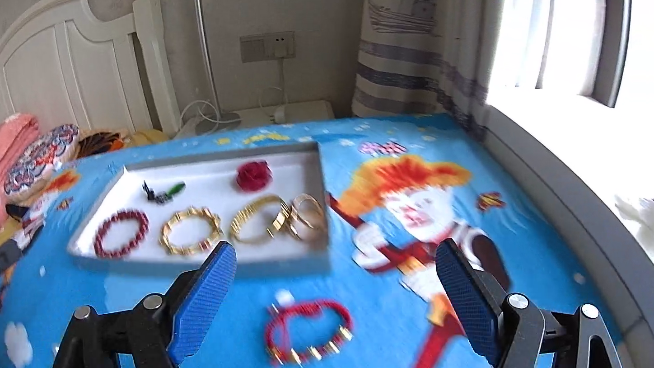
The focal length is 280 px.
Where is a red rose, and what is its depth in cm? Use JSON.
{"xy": [253, 175], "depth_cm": 30.8}
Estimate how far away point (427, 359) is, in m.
0.16
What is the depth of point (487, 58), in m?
0.33
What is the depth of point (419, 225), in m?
0.26
